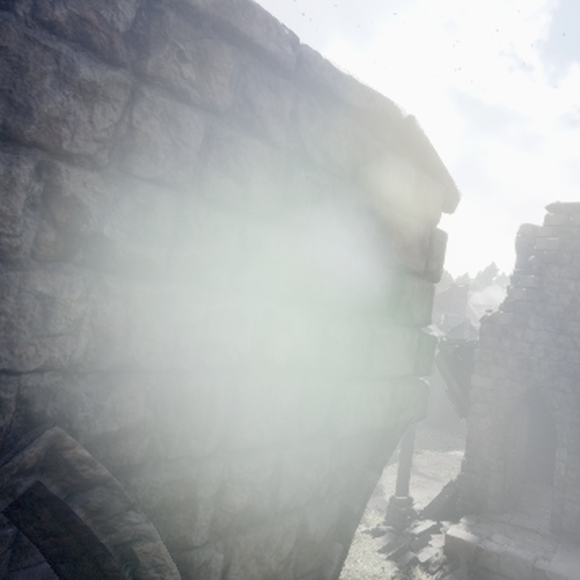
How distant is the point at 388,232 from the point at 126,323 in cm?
208

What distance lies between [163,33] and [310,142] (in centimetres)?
107

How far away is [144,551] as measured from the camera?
8.44ft

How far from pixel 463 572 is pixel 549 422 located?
8.68 m

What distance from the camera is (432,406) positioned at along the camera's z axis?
37988 mm

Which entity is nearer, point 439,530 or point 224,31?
point 224,31

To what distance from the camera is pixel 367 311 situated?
377 centimetres

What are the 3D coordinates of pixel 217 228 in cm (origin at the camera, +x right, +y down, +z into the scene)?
(-35, -32, 270)

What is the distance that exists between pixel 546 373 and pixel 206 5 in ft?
51.1

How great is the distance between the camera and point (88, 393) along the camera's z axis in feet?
7.70

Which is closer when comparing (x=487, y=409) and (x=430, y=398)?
(x=487, y=409)

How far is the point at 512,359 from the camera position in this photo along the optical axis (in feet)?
51.7

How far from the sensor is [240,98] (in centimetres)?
269

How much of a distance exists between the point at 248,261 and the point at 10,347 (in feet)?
3.74

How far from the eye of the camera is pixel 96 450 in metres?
2.41

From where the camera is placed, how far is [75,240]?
221 centimetres

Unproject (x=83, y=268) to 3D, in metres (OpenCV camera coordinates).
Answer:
(-0.79, -0.11, 2.25)

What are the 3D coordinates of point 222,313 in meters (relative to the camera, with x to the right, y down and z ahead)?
(-0.32, 0.10, 2.79)

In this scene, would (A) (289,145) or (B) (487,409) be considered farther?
(B) (487,409)

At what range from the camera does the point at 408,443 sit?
16051mm

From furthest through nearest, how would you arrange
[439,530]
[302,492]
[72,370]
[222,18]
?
[439,530]
[302,492]
[222,18]
[72,370]

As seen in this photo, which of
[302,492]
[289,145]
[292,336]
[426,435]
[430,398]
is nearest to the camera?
[289,145]

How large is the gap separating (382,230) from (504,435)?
562 inches
